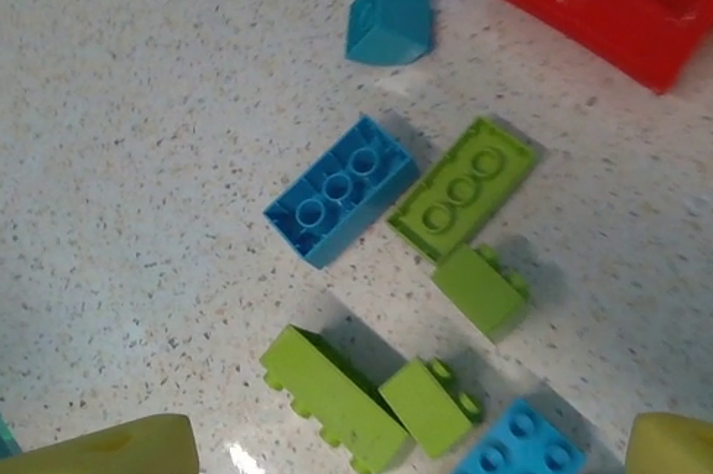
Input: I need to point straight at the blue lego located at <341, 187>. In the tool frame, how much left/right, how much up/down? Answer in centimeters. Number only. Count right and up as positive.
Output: -2.9, -2.4
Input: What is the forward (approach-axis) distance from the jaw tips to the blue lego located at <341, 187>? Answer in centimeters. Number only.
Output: 17.0
